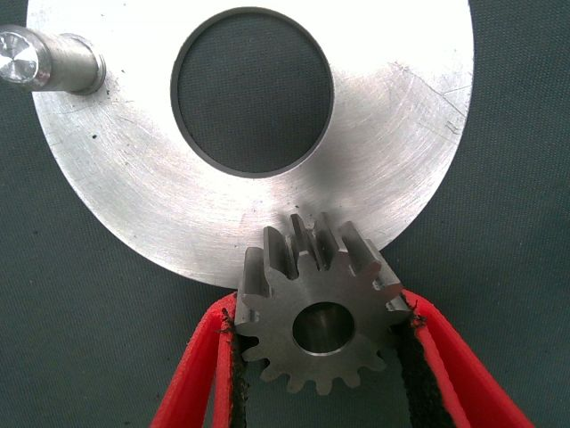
Q: distance between the spot at pixel x=446, y=207 and the planetary gear at x=321, y=325?
a. 12.1 cm
b. 20.5 cm
c. 7.2 cm
-> c
In three-dimensional space, how far apart are the spot at pixel x=280, y=368 and the disc at x=134, y=195?
a. 7.4 cm
b. 3.8 cm
c. 2.0 cm
d. 14.5 cm
-> a
Camera-to-planetary gear at x=321, y=325 range?
a. 8.8 cm
b. 2.6 cm
c. 1.4 cm
d. 4.8 cm
-> a
Not the pixel distance, the real one: how far is the spot at pixel x=84, y=90 from the spot at pixel x=426, y=369?
a. 7.4 cm
b. 11.9 cm
-> b
Say which is nearer to the lens: the disc at x=134, y=195 or the spot at pixel x=280, y=368.
a. the spot at pixel x=280, y=368
b. the disc at x=134, y=195
-> a
